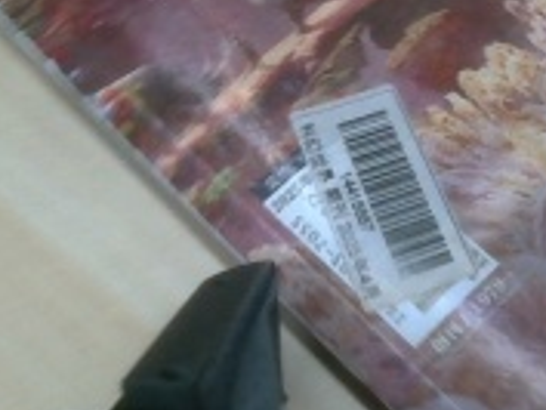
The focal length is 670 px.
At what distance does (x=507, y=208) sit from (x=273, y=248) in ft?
0.131

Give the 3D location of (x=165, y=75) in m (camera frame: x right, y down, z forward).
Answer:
(-0.019, -0.024, 0.132)

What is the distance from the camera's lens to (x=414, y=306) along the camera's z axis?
104mm

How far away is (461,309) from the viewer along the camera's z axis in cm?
10.3

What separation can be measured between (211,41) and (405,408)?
0.256 ft

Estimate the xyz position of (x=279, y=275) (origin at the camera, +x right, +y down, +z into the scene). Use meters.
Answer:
(0.001, 0.012, 0.110)

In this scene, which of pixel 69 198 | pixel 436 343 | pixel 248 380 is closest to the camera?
pixel 248 380

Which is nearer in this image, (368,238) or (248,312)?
(248,312)

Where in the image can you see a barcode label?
(387,192)

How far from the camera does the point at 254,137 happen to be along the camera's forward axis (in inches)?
4.85

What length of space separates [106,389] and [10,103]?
0.058 meters

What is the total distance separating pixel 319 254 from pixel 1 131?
63 millimetres

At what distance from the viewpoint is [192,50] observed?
13.4cm

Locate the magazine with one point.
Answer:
(488,94)

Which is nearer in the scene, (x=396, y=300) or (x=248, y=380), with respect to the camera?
(x=248, y=380)

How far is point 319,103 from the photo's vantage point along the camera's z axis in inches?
4.89

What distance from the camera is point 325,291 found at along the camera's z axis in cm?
10.7

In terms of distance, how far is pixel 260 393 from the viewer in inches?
3.10

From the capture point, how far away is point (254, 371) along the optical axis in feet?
0.255
